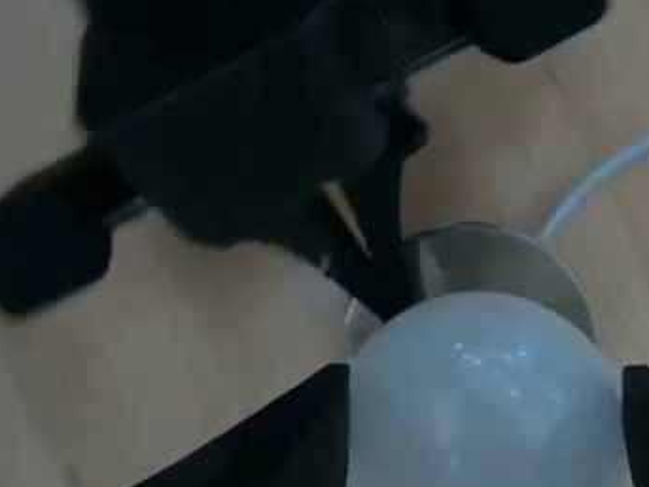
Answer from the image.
Q1. Need depth of the spot at (x=561, y=108) from the camera. In cm, please.
A1. Around 24 cm.

Q2. Can you estimate how far the spot at (x=481, y=230) is from the spot at (x=561, y=108) (cm)?
A2. My estimate is 6 cm.

Q3. What's the camera's distance to the spot at (x=352, y=389) (cm)?
A3. Approximately 11 cm.

Q4. how far is it the spot at (x=352, y=389) to the spot at (x=8, y=234)
In cm, please.
A4. Approximately 11 cm.

Q5. Compute the depth of the spot at (x=557, y=112) in camera coordinates. In cm, please.
A5. Roughly 24 cm.

Q6. The spot at (x=8, y=234): less than 30 cm from camera? (Y/N)
A6. Y

Q7. Estimate the camera's range to the spot at (x=4, y=379). In cm, please.
A7. It's about 29 cm away.

